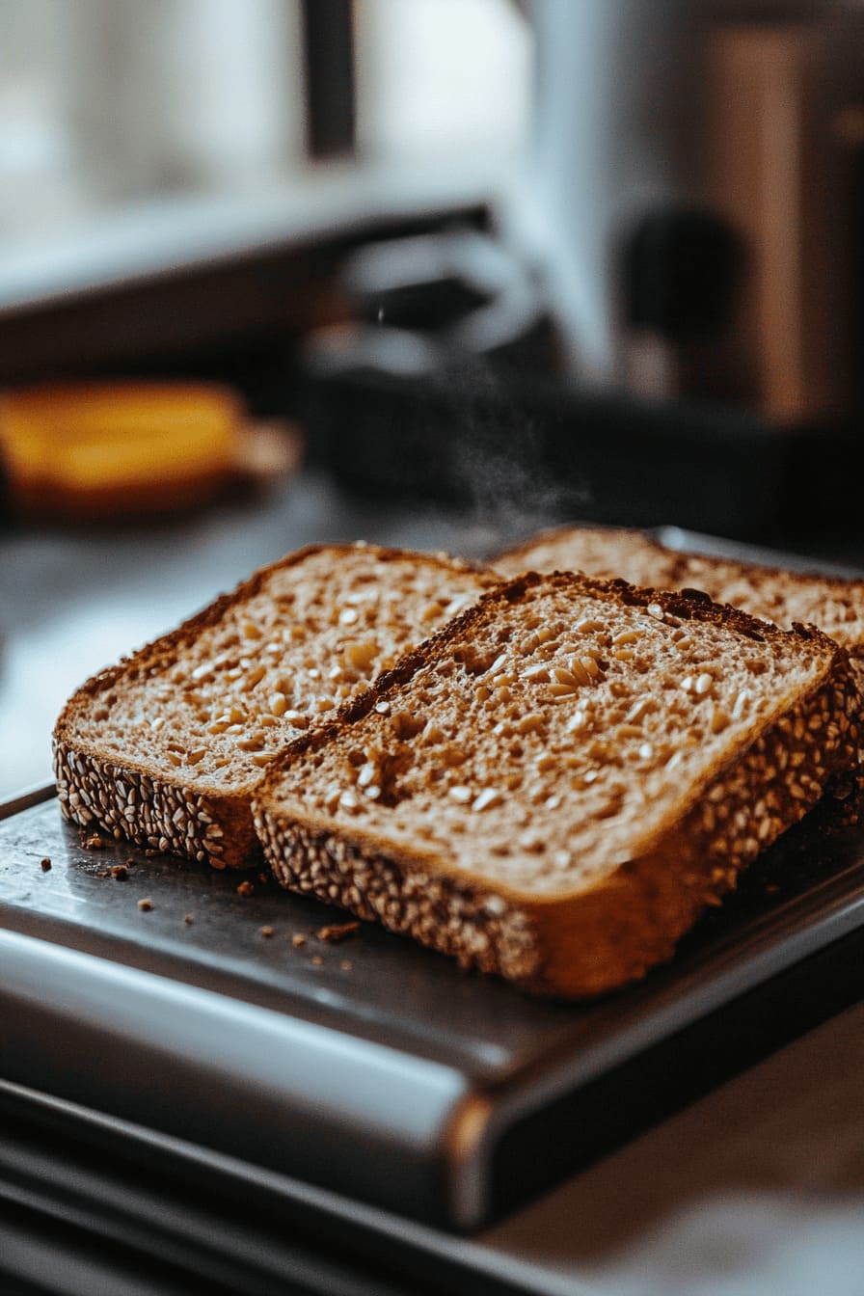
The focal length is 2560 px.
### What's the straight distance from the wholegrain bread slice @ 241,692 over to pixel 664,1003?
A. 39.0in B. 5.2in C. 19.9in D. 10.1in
B. 5.2in

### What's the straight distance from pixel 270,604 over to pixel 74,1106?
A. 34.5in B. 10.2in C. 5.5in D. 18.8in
C. 5.5in

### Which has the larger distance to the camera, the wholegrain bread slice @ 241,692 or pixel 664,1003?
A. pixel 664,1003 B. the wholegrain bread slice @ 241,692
B. the wholegrain bread slice @ 241,692

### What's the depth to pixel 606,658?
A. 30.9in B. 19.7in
B. 19.7in

